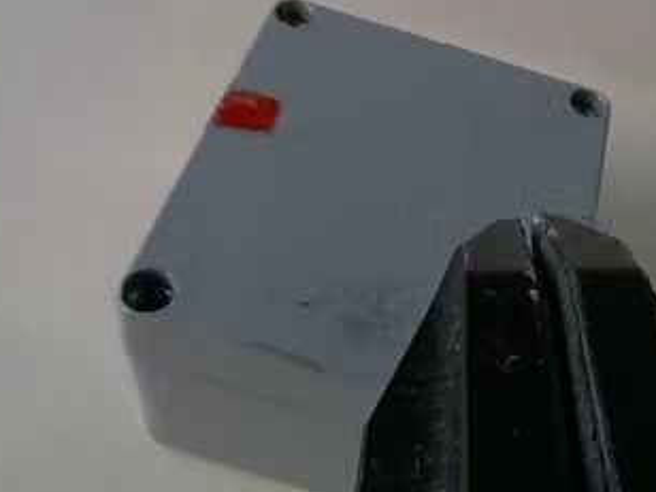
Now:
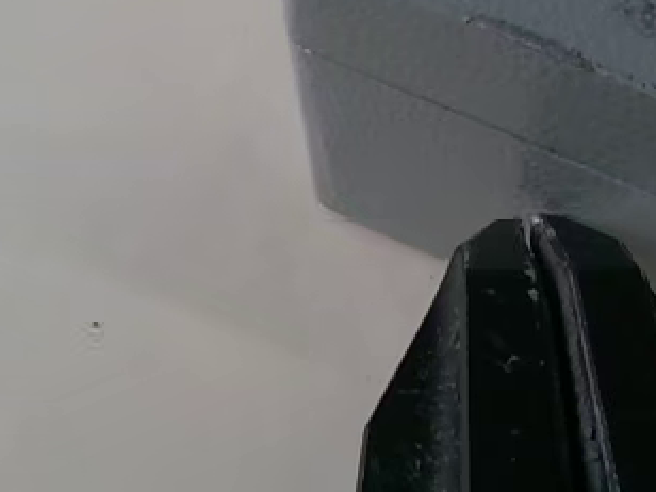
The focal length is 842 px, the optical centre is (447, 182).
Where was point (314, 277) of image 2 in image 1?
out of view
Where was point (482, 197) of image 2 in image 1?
[269, 439]
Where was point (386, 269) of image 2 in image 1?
[208, 487]
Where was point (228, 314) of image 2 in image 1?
out of view
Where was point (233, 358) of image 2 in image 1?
out of view
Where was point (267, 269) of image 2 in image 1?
out of view
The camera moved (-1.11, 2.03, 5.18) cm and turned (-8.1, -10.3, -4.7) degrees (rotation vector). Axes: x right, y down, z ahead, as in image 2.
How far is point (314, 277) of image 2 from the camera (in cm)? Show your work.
Same point in image 1: out of view, so can't triangulate
Depth ≈ 12.7 cm
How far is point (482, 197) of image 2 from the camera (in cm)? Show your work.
Same point in image 1: (269, 439)
Lens distortion: small
With the camera's turn undone = (269, 439) rotated by (8.1, 10.3, 4.7) degrees = (412, 301)
Shift in y = 301 - 197 = 104 px
Pixels from centre = 301 - 182 = 119 px
Depth = (focal length · move down - pixels from centre · move ahead) / shift = (842 · 2.03 - 119 · 5.18) / 104 = (1709.26 - 616.42) / 104 = 1092.84 / 104 = 10.5 cm
